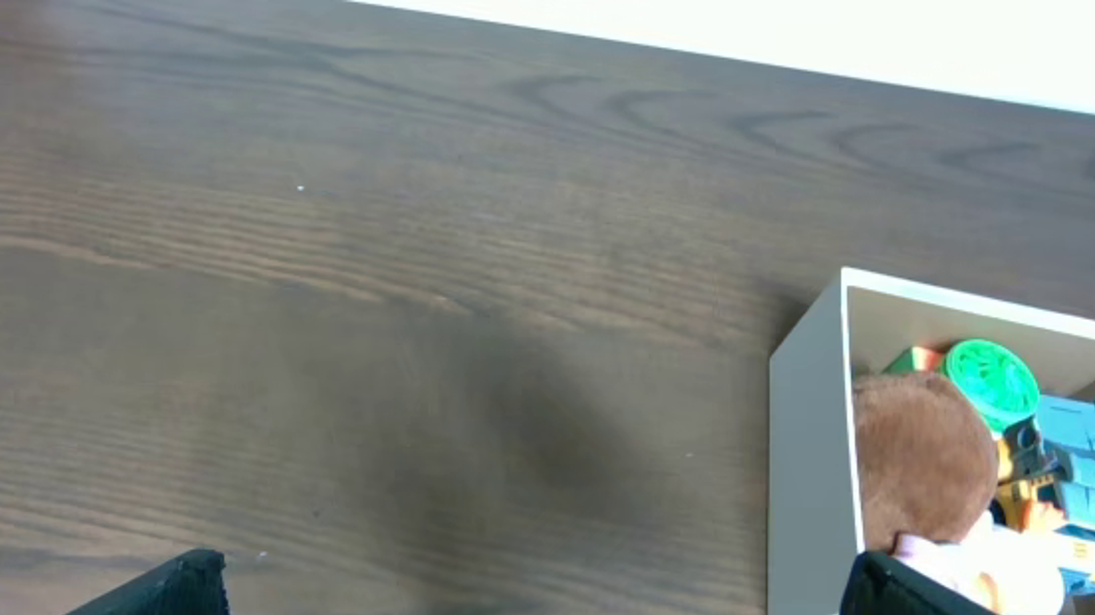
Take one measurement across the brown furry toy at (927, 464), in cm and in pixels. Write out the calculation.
Real span ≈ 8.2 cm
Endpoints: (920, 374), (934, 540)
Span in the image = √((934 - 920)² + (540 - 374)²) = 167 px
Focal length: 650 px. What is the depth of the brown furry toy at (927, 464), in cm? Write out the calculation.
Depth = focal length · real span / span in the image = 650 · 8.2 / 167 = 31.9 cm
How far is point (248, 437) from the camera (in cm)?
38.0
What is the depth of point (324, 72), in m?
0.56
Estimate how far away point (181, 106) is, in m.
0.52
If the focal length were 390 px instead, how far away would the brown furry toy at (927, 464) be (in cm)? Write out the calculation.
Depth = focal length · real span / span in the image = 390 · 8.2 / 167 = 19.1 cm
